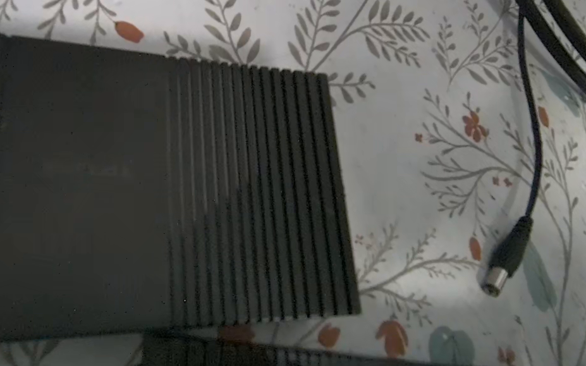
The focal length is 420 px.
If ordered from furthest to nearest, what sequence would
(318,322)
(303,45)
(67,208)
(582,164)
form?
1. (582,164)
2. (303,45)
3. (318,322)
4. (67,208)

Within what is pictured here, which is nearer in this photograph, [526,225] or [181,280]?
[181,280]

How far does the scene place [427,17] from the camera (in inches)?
8.17

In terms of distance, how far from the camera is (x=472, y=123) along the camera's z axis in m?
0.202

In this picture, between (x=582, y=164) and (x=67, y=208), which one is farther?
(x=582, y=164)

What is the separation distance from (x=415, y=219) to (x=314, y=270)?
6.9 centimetres

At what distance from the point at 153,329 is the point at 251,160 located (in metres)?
0.046

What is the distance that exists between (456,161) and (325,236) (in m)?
0.094

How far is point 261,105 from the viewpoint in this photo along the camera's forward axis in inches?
4.72

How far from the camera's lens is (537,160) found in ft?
0.681

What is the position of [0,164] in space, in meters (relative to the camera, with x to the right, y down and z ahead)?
(-0.064, -0.004, 0.083)

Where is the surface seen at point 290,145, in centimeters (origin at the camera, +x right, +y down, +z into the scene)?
(-0.1, -1.0, 12.0)

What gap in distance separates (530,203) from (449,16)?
87 mm

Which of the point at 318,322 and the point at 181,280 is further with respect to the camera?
the point at 318,322

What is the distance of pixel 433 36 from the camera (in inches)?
8.11

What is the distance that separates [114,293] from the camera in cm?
9.0

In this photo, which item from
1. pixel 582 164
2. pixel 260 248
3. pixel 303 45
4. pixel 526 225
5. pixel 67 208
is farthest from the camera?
pixel 582 164

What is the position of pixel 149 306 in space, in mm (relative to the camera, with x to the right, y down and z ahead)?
(-32, 26, 93)

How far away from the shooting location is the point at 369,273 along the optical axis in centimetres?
15.6

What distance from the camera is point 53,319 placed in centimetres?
8.3

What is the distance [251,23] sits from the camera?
0.521 feet

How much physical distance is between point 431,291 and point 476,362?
0.027 metres
